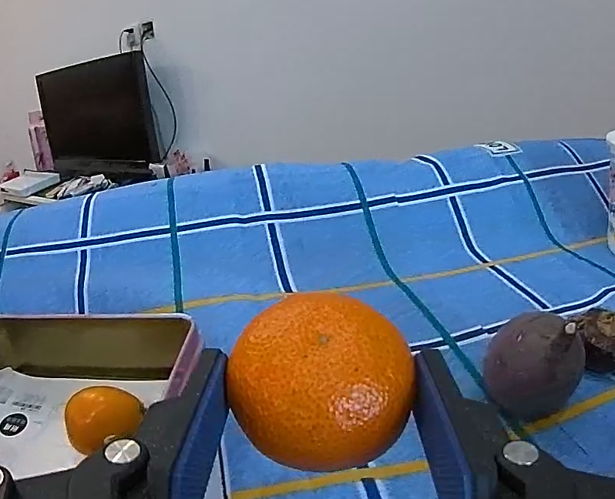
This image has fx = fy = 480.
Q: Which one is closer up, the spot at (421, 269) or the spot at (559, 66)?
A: the spot at (421, 269)
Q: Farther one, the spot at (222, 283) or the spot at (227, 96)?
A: the spot at (227, 96)
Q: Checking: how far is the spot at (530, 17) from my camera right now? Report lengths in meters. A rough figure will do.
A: 1.04 metres
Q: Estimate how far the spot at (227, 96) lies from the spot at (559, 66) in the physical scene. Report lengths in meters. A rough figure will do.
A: 1.10 metres
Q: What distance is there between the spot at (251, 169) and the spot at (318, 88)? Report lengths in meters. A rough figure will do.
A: 1.13 metres
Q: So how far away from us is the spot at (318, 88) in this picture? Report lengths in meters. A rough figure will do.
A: 1.44 metres
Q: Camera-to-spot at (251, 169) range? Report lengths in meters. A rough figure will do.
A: 0.40 metres
